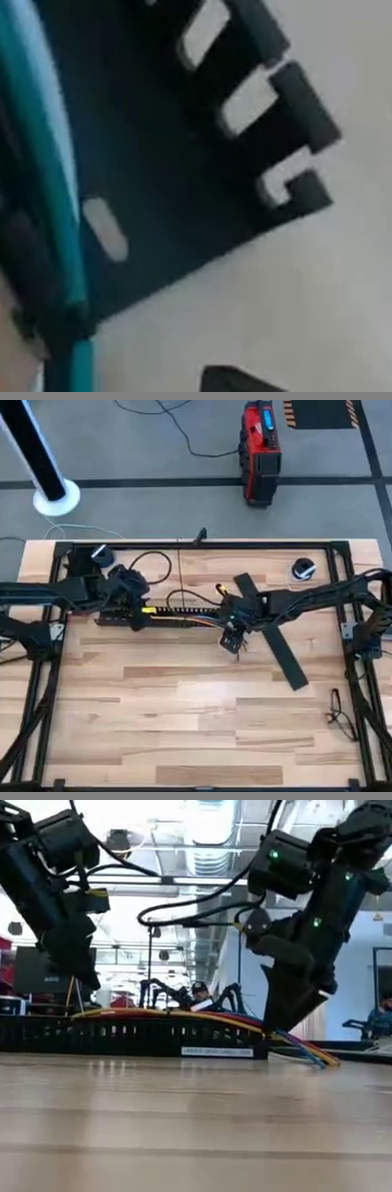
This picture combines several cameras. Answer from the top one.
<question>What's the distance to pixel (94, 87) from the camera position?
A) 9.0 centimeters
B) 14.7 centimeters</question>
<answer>B</answer>
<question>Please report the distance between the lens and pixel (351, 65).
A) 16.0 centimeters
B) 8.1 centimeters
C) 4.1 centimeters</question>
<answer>A</answer>
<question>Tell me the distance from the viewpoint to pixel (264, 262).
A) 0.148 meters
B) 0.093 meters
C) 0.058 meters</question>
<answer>A</answer>
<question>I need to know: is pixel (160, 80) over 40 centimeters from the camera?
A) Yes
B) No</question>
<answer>B</answer>
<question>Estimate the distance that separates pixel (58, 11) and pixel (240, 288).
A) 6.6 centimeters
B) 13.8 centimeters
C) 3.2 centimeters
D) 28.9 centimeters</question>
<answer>A</answer>
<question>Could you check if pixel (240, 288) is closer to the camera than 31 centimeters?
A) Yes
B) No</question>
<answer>A</answer>
